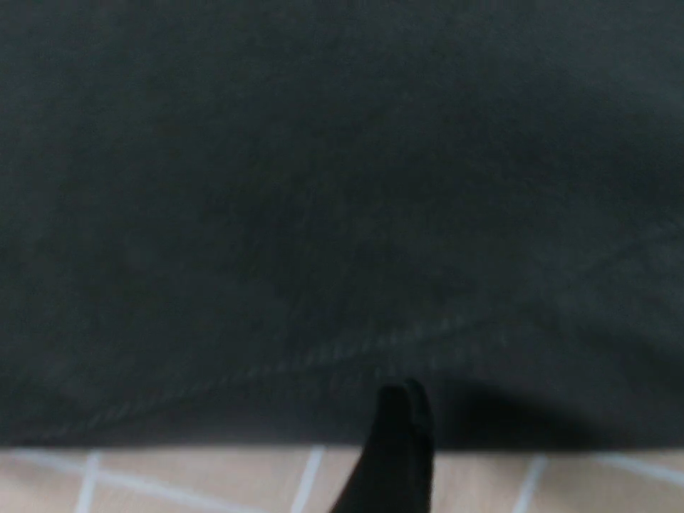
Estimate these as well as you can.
farther from lens, the surface at (x=75, y=484) or the surface at (x=178, y=55)	The surface at (x=75, y=484).
viewer distance to the surface at (x=468, y=132)	13cm.
camera-to-surface at (x=53, y=38) distance	13cm.
the surface at (x=221, y=266) z-depth	14cm.
straight-line distance the surface at (x=53, y=38) to the surface at (x=221, y=266)	5cm.
depth reading for the surface at (x=144, y=352)	15cm.
the surface at (x=605, y=471) to the surface at (x=468, y=132) dist	8cm.
